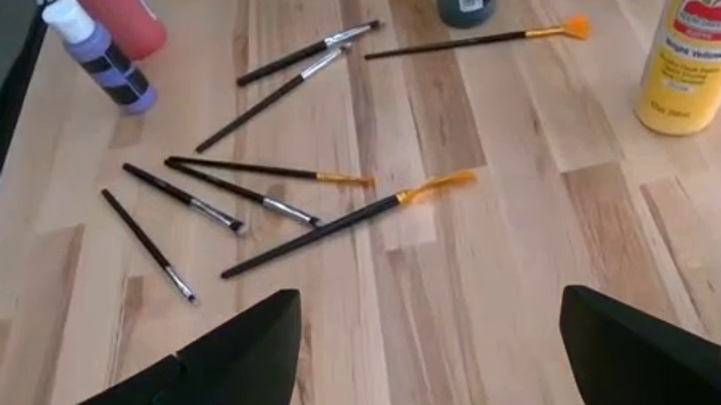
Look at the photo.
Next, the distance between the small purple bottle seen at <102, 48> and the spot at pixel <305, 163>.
about 18.3 cm
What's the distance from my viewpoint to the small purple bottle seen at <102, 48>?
about 41.4 cm
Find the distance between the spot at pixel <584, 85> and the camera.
about 36.9 cm
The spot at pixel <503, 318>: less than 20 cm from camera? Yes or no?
no
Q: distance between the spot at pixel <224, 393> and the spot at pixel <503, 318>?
about 25.5 cm
